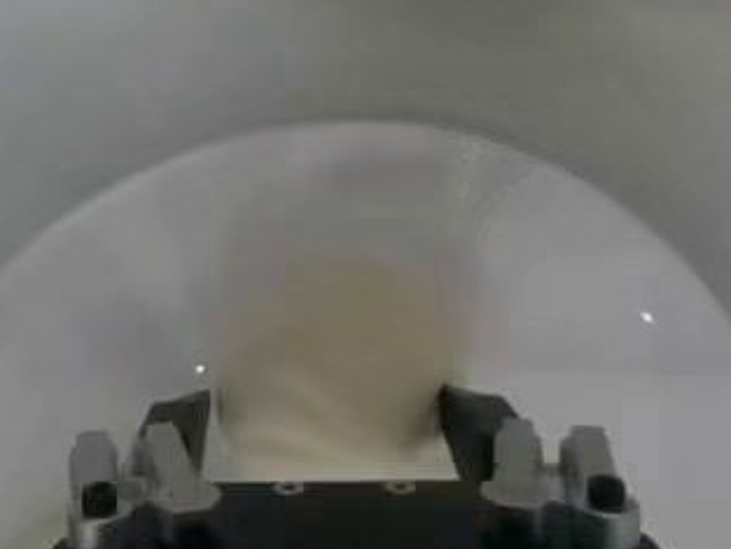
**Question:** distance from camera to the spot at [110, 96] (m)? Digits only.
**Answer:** 0.223

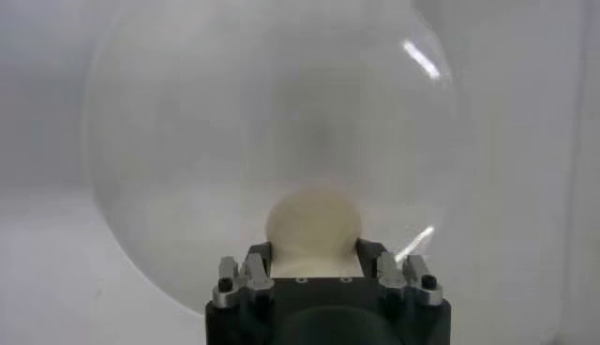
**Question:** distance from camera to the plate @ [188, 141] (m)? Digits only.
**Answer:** 0.245

